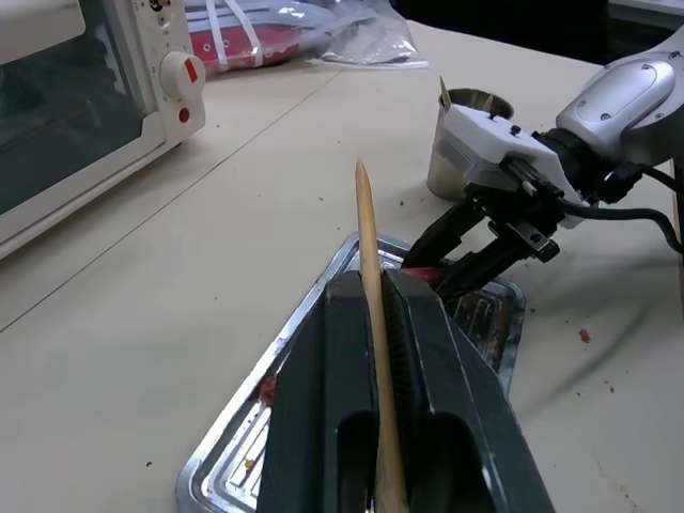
Input: Point (139, 382) to the wooden skewer at (367, 239), how far in cm?
Output: 19.1
Input: From the camera's point of view, is point (160, 148) or point (139, 382) farther away?
Output: point (160, 148)
Input: Can you tell if point (552, 420) is more than 58 centimeters away from the camera? (yes/no)
Output: no
